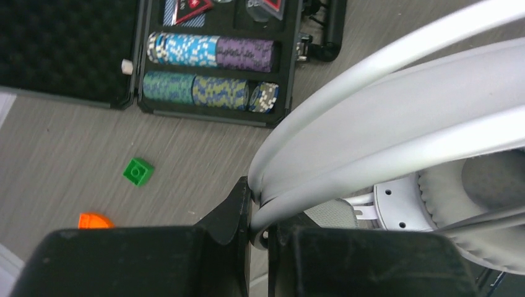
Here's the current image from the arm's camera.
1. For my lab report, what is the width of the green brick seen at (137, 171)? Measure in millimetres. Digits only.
38
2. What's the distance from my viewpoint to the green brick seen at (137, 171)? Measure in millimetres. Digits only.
404
